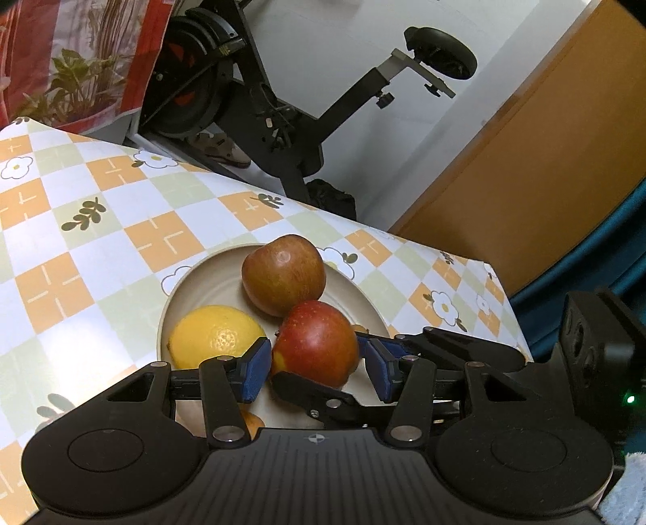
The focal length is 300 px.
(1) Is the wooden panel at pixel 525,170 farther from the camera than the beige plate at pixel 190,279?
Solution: yes
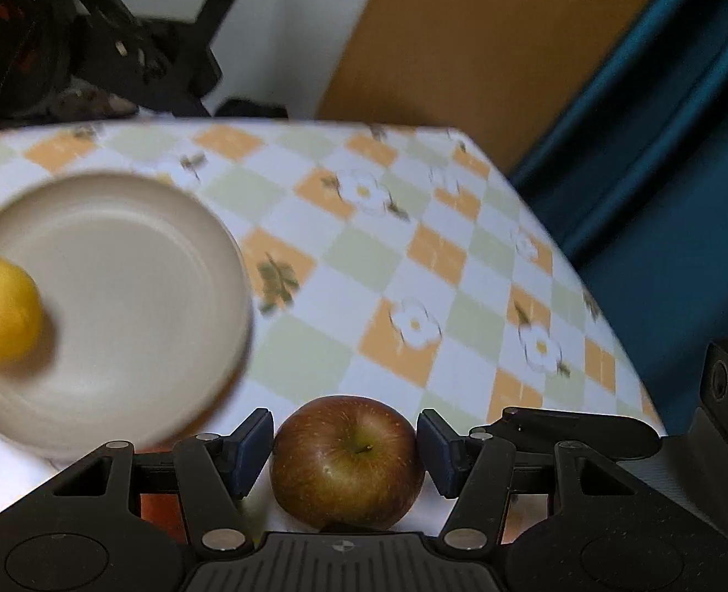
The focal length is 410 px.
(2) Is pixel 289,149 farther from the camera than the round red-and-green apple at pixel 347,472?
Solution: yes
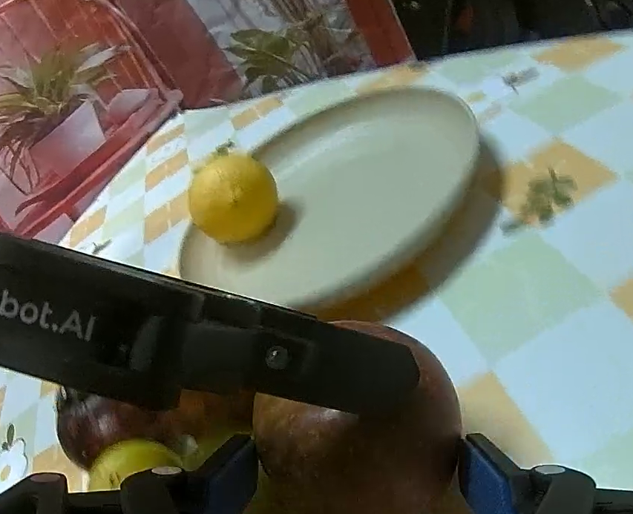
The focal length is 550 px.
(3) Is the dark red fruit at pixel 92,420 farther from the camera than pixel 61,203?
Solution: no
